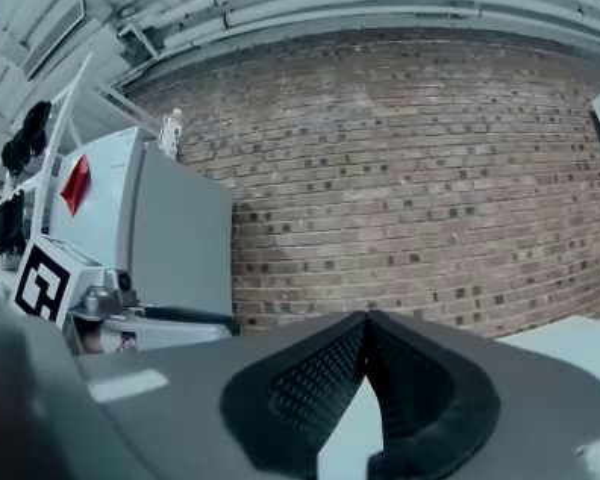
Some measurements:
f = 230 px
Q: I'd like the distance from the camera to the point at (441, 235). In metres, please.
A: ~0.821 m
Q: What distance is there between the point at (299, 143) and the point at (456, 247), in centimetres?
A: ~86.6 cm
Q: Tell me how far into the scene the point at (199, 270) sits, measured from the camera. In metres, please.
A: ~0.829 m
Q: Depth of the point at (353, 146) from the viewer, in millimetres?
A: ~962 mm
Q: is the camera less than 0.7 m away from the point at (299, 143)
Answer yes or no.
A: No
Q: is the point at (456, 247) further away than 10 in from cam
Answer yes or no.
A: Yes
